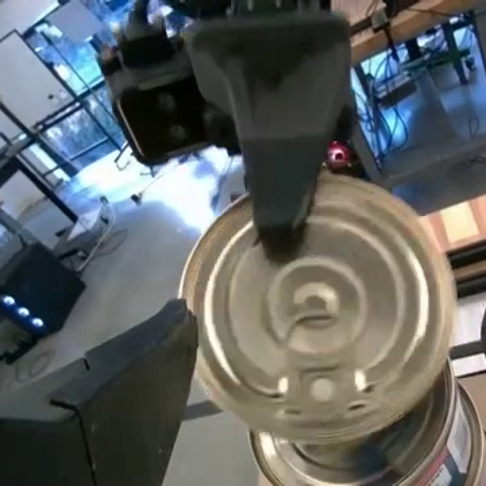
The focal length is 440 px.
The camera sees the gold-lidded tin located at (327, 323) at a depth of 13.9 centimetres.
